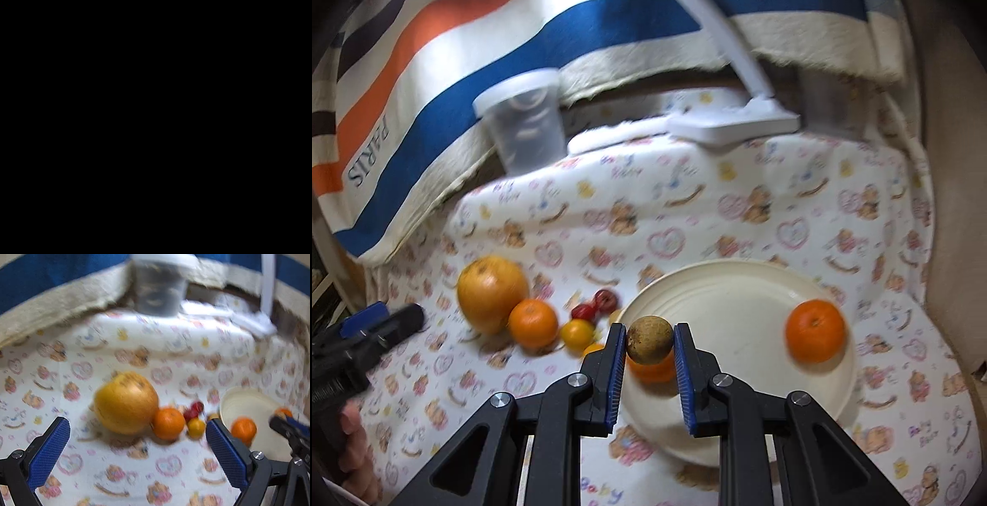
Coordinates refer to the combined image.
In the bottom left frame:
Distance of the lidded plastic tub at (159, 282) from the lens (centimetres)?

Depth: 21.1 centimetres.

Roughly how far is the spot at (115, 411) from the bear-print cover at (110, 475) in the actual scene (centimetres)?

Around 8.4 centimetres.

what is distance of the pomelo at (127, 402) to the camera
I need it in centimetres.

19.1 centimetres, roughly.

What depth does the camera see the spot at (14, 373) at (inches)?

Roughly 8.8 inches.

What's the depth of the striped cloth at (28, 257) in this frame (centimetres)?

I'd estimate 11.7 centimetres.

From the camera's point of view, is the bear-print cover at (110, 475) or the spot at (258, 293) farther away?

It's the spot at (258, 293).

